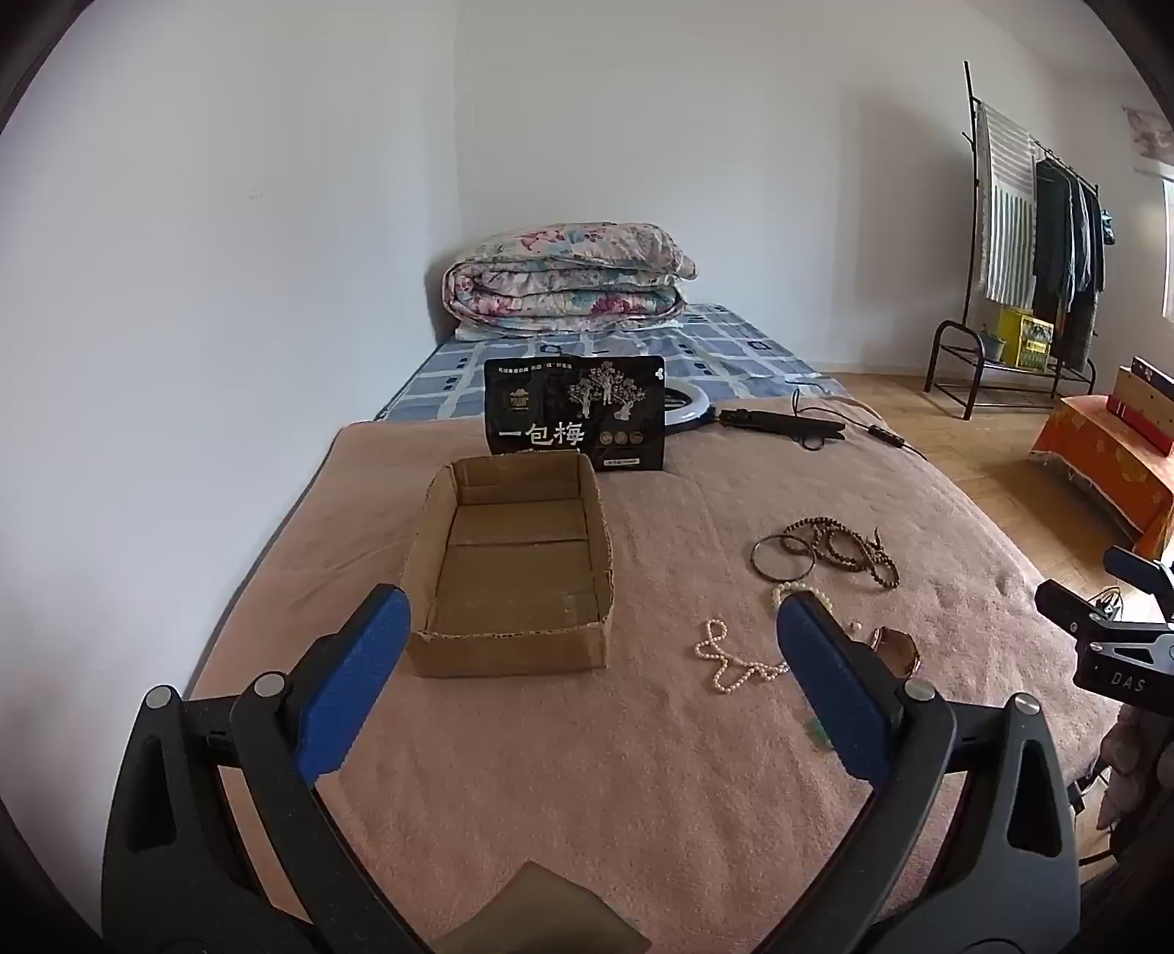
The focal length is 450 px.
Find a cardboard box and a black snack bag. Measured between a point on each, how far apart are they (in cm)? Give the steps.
Cardboard box: pixel (507, 574), depth ≈ 43.1 cm
Black snack bag: pixel (601, 409), depth ≈ 58.1 cm
Gap across the image ≈ 20.3 cm
Depth gap = 58.1 - 43.1 = 15.0 cm
Total distance = √(gap across the image² + depth gap²) = √(20.3² + 15.0²) = 25.2 cm
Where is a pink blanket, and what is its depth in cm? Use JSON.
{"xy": [695, 806], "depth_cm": 23.1}
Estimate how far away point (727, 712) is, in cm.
29.3
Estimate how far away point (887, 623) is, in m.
0.344
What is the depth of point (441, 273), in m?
1.317
